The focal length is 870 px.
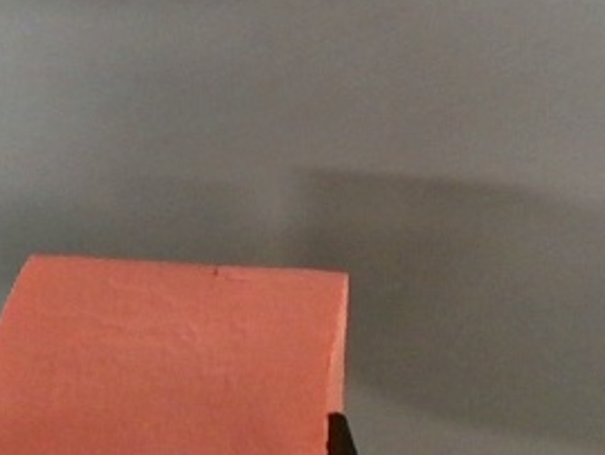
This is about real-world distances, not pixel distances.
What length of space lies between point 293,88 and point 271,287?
0.217ft

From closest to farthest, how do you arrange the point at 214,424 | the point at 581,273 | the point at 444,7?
the point at 214,424, the point at 444,7, the point at 581,273

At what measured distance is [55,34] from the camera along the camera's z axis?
0.23m

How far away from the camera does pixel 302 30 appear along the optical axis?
0.21 metres

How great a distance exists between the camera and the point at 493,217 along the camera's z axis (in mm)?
227

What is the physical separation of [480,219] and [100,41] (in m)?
0.11

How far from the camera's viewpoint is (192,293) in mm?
175

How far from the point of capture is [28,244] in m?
0.27

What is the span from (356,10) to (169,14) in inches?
1.95

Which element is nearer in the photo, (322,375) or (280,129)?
(322,375)

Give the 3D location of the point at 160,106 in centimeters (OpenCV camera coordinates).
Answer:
(-3.9, -3.3, 23.5)

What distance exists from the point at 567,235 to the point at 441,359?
0.05 metres

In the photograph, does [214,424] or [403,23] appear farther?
[403,23]

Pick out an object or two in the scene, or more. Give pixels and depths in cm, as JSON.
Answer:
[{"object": "orange block", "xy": [163, 424], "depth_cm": 14.9}]

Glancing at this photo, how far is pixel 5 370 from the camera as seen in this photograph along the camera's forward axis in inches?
6.20

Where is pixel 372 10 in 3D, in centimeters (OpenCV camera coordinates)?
(1.7, -5.3, 20.9)

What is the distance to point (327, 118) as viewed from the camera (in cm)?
22.5

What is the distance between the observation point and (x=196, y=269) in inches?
7.14
